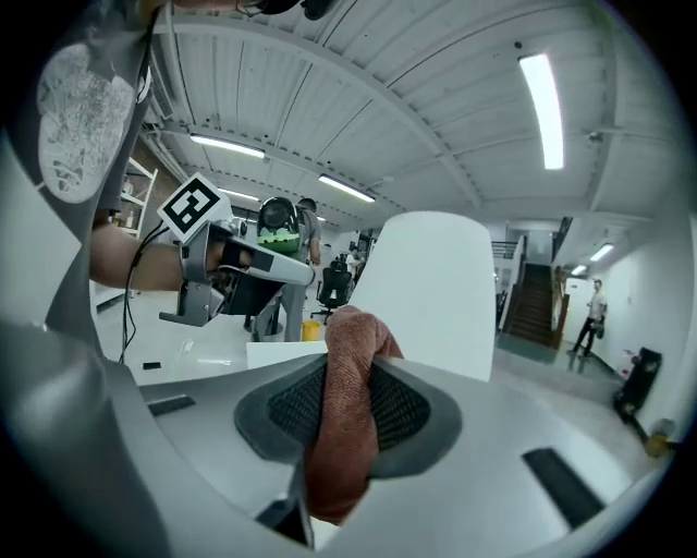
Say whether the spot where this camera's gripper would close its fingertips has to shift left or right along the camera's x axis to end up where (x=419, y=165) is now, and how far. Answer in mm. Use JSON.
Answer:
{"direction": "right", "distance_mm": 1056}

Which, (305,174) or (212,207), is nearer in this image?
(212,207)

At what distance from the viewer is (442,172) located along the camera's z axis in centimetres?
218.9

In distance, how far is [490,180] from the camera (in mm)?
1885

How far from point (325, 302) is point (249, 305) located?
276.5 cm

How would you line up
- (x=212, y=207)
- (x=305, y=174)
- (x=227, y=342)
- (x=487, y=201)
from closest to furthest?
(x=212, y=207) → (x=227, y=342) → (x=487, y=201) → (x=305, y=174)

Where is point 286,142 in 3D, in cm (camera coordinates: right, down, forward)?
(-104.4, -219.7, 218.4)

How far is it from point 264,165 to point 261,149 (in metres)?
1.199

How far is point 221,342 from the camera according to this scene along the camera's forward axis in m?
1.646

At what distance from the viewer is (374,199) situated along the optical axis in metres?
3.102

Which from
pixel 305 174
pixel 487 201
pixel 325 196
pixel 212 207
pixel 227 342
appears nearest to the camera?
pixel 212 207

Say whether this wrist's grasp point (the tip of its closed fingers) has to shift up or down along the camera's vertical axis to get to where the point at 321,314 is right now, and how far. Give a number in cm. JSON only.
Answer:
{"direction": "down", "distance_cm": 70.7}

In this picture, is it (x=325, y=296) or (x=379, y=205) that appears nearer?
(x=325, y=296)

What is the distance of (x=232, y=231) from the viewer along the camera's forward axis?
147 mm

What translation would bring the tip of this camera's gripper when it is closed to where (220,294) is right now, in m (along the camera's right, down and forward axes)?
(-0.131, -0.033, 0.042)

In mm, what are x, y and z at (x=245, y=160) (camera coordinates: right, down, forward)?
(-2241, -2457, 2757)

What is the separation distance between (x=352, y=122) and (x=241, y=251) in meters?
2.454

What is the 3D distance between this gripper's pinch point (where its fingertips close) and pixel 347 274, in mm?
2764

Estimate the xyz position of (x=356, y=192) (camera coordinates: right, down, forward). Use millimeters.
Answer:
(117, -1565, 2909)

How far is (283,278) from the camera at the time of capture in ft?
0.572

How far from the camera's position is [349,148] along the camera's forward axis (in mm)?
2210

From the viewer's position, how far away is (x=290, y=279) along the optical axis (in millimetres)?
178

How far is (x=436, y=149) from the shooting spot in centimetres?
157.4

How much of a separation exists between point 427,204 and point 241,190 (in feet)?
16.685

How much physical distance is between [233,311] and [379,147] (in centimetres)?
273.6

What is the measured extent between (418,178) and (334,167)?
5.095 ft

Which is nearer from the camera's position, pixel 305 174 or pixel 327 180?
pixel 327 180
